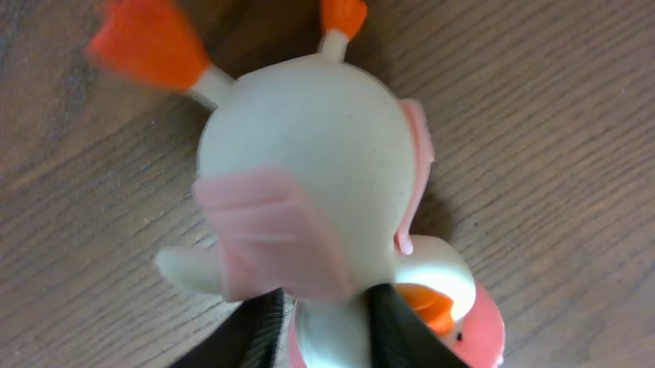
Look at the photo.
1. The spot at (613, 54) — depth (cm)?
10.6 cm.
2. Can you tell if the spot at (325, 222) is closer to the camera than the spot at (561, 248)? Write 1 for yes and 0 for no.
1
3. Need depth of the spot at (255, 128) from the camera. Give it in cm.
7.6 cm.
